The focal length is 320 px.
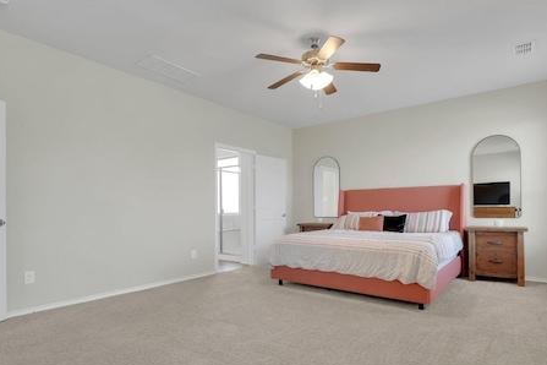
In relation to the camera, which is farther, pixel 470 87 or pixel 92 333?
pixel 470 87

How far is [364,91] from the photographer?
15.3 ft

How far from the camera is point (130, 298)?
3.77 m

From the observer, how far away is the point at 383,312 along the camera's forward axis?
291 cm

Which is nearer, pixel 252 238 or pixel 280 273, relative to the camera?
pixel 280 273

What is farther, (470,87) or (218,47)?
(470,87)

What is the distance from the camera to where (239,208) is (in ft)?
22.3

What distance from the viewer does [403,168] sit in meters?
5.30

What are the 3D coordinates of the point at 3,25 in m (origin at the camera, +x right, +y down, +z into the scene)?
(-2.46, -1.42, 3.35)

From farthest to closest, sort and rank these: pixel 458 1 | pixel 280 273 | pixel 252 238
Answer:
pixel 252 238 → pixel 280 273 → pixel 458 1

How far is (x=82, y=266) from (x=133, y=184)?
1127 millimetres

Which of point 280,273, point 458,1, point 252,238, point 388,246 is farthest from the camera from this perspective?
point 252,238

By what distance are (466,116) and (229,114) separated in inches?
147

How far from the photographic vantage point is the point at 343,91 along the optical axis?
470 cm

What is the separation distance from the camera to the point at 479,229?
4073 millimetres

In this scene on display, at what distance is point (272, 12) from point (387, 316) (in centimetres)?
288

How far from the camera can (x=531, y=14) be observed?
9.09 feet

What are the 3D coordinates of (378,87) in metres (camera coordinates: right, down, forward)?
(1.48, -1.29, 4.49)

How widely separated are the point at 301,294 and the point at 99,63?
358 centimetres

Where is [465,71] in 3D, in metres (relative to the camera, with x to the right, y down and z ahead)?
(2.38, -1.35, 3.92)

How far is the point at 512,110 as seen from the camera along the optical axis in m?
4.36

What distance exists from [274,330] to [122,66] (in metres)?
3.50

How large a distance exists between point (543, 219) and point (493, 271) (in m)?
0.99
